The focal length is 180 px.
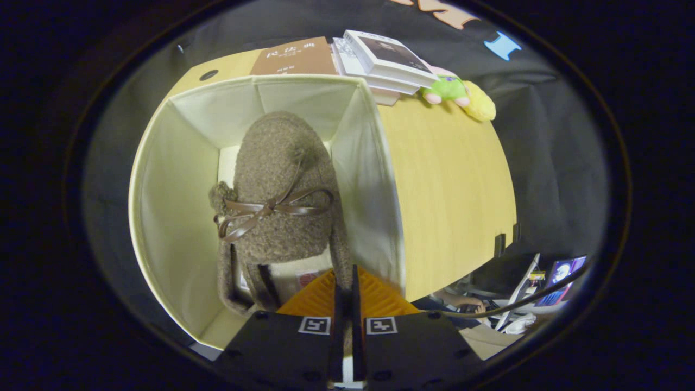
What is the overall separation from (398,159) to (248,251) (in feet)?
0.988

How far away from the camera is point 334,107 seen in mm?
158

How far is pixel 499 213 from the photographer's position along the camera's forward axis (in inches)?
16.34

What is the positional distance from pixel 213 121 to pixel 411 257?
1.250 feet

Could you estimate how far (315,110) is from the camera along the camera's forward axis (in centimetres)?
16.1

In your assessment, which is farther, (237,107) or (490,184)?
(490,184)

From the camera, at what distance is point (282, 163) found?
118 millimetres

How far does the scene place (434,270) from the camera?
0.311m

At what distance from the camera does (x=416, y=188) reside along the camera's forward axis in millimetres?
324

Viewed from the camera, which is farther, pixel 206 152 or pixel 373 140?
pixel 206 152

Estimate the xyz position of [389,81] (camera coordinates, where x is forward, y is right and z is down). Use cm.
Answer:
(26.5, 7.3, -27.1)

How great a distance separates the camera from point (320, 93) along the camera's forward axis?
0.130 meters

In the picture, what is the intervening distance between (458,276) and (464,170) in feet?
0.986

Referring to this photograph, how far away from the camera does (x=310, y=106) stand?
151 mm

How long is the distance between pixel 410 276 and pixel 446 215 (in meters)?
0.162

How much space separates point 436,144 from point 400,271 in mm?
367

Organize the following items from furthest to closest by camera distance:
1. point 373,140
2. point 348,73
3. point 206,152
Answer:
point 348,73
point 206,152
point 373,140

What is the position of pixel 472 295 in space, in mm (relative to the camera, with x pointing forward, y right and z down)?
(1071, 1053, 932)

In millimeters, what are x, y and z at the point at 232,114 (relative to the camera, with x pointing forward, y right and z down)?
(135, -127, -107)

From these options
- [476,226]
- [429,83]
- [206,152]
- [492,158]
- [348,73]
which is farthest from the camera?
[492,158]

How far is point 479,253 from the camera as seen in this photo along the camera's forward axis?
36.2 cm

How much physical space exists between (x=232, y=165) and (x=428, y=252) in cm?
38.1
